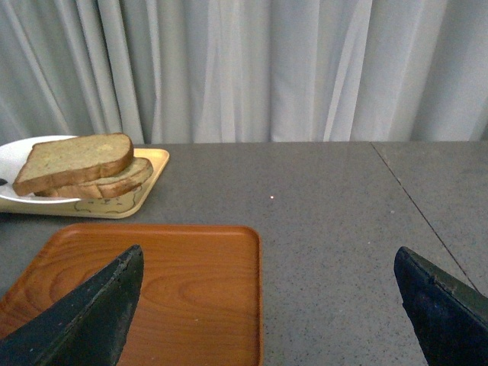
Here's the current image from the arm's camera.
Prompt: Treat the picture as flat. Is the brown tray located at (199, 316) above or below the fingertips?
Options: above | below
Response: below

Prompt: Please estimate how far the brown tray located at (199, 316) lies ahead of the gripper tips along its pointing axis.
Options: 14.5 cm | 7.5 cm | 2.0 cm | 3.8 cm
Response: 14.5 cm

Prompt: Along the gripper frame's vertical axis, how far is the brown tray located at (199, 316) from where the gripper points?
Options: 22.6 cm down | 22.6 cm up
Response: 22.6 cm down

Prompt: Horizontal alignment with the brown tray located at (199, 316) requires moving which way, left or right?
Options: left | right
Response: left

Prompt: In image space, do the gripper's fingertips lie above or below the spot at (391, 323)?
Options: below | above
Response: above

